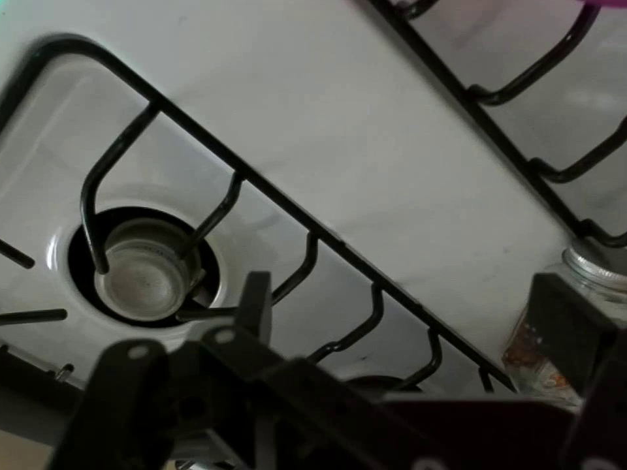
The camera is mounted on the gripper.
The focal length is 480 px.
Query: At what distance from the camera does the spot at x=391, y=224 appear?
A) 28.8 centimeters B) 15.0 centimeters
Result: A) 28.8 centimeters
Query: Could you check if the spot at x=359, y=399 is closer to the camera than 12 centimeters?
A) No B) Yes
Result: B) Yes
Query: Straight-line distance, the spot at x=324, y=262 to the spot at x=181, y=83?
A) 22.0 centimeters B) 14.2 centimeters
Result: B) 14.2 centimeters
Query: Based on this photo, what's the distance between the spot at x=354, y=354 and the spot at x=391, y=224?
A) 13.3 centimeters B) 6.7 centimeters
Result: A) 13.3 centimeters
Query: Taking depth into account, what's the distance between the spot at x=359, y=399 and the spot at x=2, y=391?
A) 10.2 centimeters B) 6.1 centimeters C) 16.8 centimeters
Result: C) 16.8 centimeters
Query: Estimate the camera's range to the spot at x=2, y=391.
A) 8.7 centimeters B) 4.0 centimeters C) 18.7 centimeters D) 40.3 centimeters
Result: C) 18.7 centimeters
